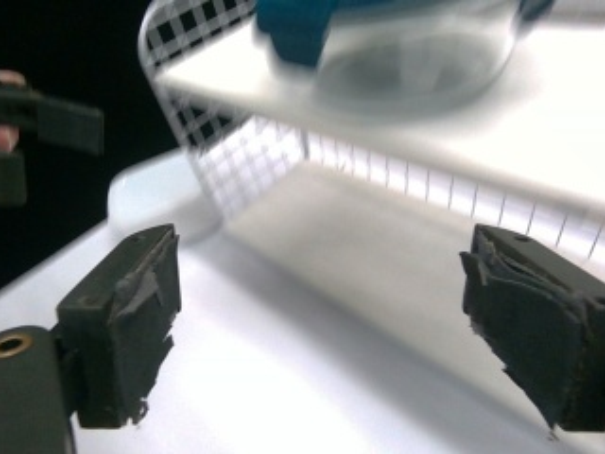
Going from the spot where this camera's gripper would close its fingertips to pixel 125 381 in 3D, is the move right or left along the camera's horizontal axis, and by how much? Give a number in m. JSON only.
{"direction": "left", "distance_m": 0.035}

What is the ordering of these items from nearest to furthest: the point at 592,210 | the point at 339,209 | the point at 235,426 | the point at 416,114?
the point at 592,210, the point at 416,114, the point at 235,426, the point at 339,209

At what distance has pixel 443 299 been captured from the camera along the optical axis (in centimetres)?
35.8

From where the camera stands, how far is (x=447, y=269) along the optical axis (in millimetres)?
380

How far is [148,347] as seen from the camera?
0.260 ft

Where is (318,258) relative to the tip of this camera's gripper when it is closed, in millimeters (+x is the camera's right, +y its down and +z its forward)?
(12, 25, 310)

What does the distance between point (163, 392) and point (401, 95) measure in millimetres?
316

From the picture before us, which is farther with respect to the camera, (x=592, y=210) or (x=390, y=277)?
(x=390, y=277)

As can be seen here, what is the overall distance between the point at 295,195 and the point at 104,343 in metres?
0.441

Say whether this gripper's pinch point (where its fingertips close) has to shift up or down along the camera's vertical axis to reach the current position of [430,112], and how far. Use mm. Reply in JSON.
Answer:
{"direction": "up", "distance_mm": 67}

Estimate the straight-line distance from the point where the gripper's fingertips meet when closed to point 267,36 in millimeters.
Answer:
129

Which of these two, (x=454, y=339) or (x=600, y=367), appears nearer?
(x=600, y=367)

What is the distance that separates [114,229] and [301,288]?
290 mm

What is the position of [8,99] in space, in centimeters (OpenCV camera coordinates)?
(-16.0, -7.0, 21.6)

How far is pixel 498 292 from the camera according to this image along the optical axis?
0.268 ft

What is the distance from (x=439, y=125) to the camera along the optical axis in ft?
0.698

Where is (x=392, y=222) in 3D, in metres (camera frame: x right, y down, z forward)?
(0.094, -0.005, 0.435)

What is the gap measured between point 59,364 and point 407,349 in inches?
12.59

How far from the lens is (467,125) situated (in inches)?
8.21

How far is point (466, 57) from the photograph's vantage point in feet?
0.689

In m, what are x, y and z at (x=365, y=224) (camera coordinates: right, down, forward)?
(0.067, -0.003, 0.443)

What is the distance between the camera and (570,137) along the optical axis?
0.189m

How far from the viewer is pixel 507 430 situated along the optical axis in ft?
0.948

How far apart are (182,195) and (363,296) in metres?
0.312

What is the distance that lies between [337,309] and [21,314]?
0.371 m

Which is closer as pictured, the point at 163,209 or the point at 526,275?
the point at 526,275

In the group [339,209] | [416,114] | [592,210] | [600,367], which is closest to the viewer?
[600,367]
